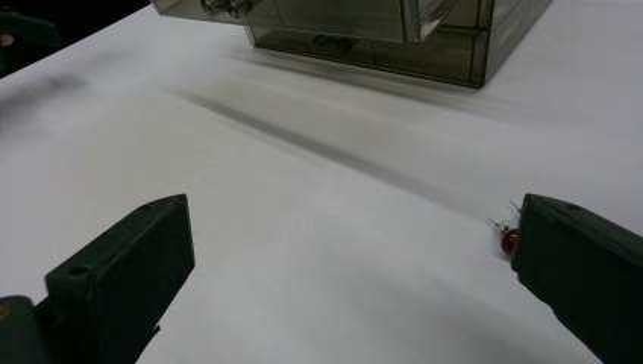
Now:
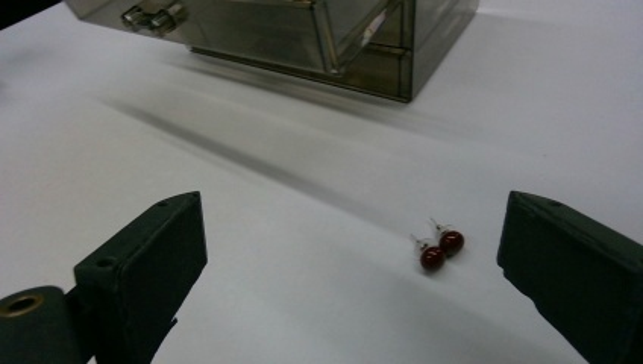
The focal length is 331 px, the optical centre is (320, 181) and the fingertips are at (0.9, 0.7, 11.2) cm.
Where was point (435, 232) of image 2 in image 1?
[515, 215]
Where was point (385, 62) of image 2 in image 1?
[457, 46]
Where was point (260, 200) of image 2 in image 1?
[323, 182]
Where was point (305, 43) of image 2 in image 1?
[385, 11]
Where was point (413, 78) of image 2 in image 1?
[487, 60]
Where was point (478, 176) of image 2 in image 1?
[562, 161]
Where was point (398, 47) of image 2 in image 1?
[472, 28]
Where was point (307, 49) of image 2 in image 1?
[386, 18]
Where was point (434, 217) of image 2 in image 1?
[514, 201]
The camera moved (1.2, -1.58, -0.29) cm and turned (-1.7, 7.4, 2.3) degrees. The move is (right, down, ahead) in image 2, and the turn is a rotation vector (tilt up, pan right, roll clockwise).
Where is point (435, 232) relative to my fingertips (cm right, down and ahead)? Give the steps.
In image 1: (515, 215)
Lens distortion: small
Corrected for the turn = (515, 215) rotated by (1.7, -7.4, -2.3) degrees = (462, 197)
Shift in y = 197 - 232 = -35 px
Pixels from centre = 197 - 181 = 16 px
Depth = (focal length * move down - pixels from centre * move ahead) / shift = (331 * (-1.58) - 16 * (-0.29)) / (-35) = (-522.98 - (-4.64)) / (-35) = -518.34 / (-35) = 14.8 cm
Right of the camera = (x - centre x) * depth / focal length = (435 - 320) * 14.8 / 331 = 5.1 cm
Down from the camera = (y - centre y) * depth / focal length = (232 - 181) * 14.8 / 331 = 2.3 cm
From the fingertips = (right, down, depth) - fingertips = (5.1, 2.3, 14.8) - (0.9, 0.7, 11.2) = (4.2, 1.6, 3.6) cm
Between the fingers? no
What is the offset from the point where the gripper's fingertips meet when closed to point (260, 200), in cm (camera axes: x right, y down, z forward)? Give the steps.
In image 1: (323, 182)
Lens distortion: small
Corrected for the turn = (323, 182) rotated by (1.7, -7.4, -2.3) degrees = (280, 173)
Shift in y = 173 - 200 = -27 px
Pixels from centre = 173 - 181 = -8 px
Depth = (focal length * move down - pixels from centre * move ahead) / shift = (331 * (-1.58) - (-8) * (-0.29)) / (-27) = (-522.98 - 2.32) / (-27) = -525.3 / (-27) = 19.5 cm
Right of the camera = (x - centre x) * depth / focal length = (260 - 320) * 19.5 / 331 = -3.5 cm
Down from the camera = (y - centre y) * depth / focal length = (200 - 181) * 19.5 / 331 = 1.1 cm
From the fingertips = (right, down, depth) - fingertips = (-3.5, 1.1, 19.5) - (0.9, 0.7, 11.2) = (-4.4, 0.4, 8.3) cm
Between the fingers? no
